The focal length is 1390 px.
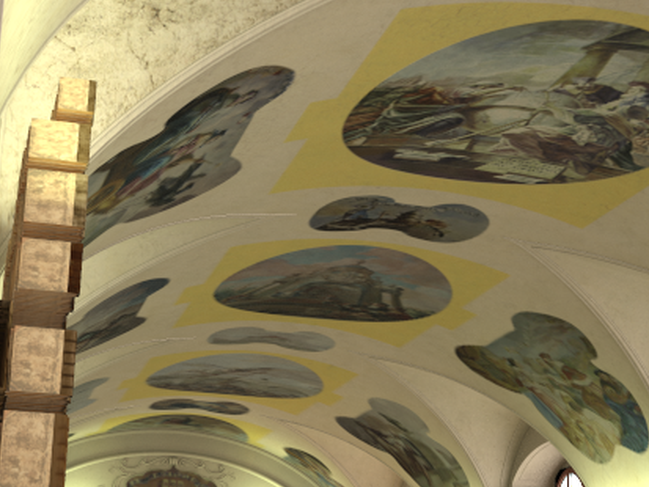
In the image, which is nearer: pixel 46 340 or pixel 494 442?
pixel 46 340

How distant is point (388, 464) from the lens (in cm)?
3255

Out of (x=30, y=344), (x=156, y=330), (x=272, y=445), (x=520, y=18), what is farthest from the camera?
(x=272, y=445)

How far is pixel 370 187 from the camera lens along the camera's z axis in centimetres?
1779

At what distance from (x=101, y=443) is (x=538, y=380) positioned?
1637 centimetres

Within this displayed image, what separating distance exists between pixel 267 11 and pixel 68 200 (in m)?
4.21

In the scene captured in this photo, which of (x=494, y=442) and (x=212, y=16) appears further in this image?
(x=494, y=442)

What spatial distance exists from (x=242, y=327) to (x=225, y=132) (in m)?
11.7

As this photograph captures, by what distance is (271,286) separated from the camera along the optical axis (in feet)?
74.1

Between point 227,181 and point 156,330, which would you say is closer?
point 227,181

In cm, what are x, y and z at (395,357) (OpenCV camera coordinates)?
(133, 215, 2618)

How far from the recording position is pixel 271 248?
20.2 m

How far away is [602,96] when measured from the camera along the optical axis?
14.8 m

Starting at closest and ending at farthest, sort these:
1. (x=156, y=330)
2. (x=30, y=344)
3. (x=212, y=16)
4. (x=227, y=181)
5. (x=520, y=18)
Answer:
(x=30, y=344)
(x=212, y=16)
(x=520, y=18)
(x=227, y=181)
(x=156, y=330)

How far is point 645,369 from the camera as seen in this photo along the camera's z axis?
21.1m

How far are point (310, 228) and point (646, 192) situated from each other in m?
4.84

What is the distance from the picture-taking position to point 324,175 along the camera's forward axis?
55.9 ft

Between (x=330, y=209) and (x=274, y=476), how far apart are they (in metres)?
20.3

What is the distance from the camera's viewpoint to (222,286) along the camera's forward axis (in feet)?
72.4

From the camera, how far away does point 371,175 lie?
1730cm

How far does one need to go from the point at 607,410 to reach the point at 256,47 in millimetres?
12745

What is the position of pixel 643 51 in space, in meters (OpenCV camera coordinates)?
(3.12, -1.87, 13.72)

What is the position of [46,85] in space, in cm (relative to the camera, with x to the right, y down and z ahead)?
(-227, -129, 1145)
